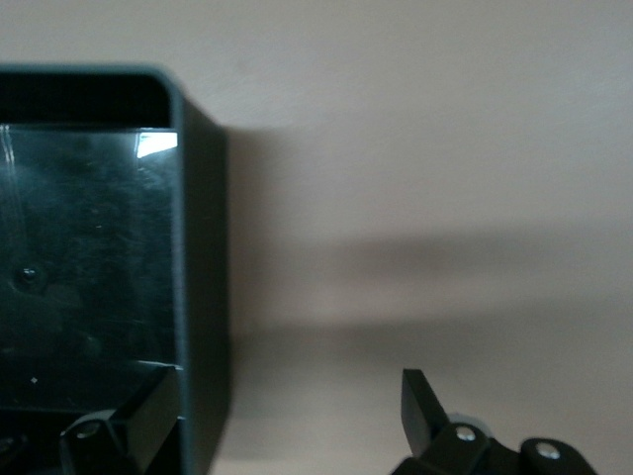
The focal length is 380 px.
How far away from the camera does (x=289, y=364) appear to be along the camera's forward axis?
280mm

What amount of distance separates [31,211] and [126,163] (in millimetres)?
81

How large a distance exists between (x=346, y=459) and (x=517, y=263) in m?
0.190

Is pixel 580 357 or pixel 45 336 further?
pixel 45 336

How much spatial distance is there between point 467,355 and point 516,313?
0.149 feet

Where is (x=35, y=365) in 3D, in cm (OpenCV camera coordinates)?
(-21.6, 9.6, 28.8)

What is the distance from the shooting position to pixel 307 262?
0.886 feet

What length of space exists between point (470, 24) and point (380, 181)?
115mm

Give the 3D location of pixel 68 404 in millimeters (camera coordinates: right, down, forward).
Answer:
(-191, 126, 289)

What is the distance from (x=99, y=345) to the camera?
0.283 m

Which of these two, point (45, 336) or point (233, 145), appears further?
point (45, 336)

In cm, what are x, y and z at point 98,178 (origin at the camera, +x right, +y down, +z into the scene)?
(-15.5, -4.2, 26.7)

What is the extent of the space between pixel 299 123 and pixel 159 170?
4.00 inches

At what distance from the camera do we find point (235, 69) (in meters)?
0.257

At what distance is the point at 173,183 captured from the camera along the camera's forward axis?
0.264 meters

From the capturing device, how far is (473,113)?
251 millimetres

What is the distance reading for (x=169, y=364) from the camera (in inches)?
11.12

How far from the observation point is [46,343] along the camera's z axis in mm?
286

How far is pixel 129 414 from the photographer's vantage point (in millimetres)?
116

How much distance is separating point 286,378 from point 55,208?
0.207 meters
